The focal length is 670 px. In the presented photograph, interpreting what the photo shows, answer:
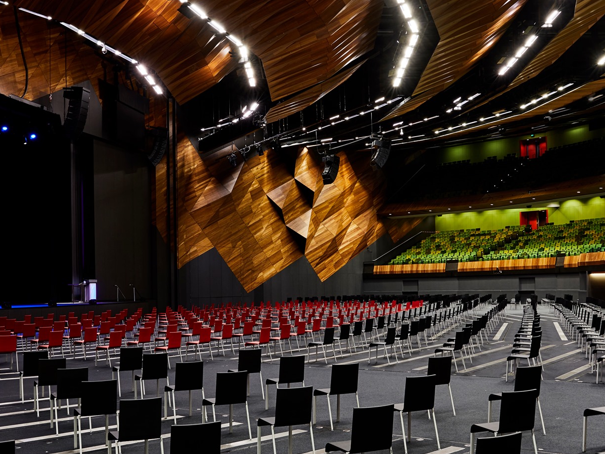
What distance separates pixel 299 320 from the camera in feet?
55.5

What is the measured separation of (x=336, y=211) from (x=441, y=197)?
8573 mm

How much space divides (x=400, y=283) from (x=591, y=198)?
40.3ft

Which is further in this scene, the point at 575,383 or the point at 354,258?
the point at 354,258

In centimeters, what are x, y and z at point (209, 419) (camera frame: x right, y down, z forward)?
(-108, 221, 772)

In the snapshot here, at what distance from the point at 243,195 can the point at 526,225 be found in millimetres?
21511

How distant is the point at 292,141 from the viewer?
98.5 feet

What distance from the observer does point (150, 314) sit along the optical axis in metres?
17.6

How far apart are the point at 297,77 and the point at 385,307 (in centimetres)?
1101

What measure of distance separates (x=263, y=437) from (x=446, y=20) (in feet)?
35.4

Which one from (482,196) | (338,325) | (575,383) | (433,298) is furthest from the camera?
(482,196)

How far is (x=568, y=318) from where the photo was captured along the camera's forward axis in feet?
62.9

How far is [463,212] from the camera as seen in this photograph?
149 ft

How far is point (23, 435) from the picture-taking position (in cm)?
707

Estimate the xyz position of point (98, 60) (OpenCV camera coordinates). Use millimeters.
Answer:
(-7025, -5716, 22640)

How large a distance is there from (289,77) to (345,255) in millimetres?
22836

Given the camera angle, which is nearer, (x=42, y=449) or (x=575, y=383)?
(x=42, y=449)

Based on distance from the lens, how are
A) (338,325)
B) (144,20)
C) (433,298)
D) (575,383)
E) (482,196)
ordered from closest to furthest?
(575,383)
(144,20)
(338,325)
(433,298)
(482,196)

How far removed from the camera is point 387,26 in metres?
16.4

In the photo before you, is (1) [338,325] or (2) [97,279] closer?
(1) [338,325]

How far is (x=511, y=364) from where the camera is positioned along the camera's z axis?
39.5 ft

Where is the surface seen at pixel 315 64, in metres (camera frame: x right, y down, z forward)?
(0.32, -3.96, 16.28)

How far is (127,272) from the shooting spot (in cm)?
2520
